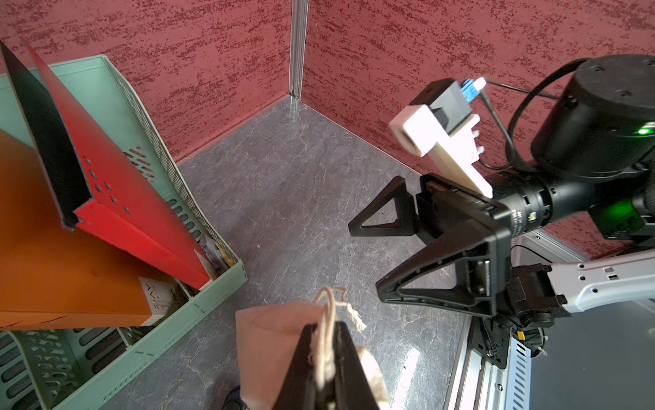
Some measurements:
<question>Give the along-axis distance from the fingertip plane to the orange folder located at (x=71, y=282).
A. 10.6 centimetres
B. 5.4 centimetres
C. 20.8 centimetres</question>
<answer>A.</answer>
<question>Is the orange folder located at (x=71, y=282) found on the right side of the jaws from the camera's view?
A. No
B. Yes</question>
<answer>A.</answer>
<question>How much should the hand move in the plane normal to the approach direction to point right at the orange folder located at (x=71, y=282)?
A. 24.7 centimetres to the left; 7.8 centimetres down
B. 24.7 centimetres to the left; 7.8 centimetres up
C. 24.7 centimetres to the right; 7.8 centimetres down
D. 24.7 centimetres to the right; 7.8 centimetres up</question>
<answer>A.</answer>
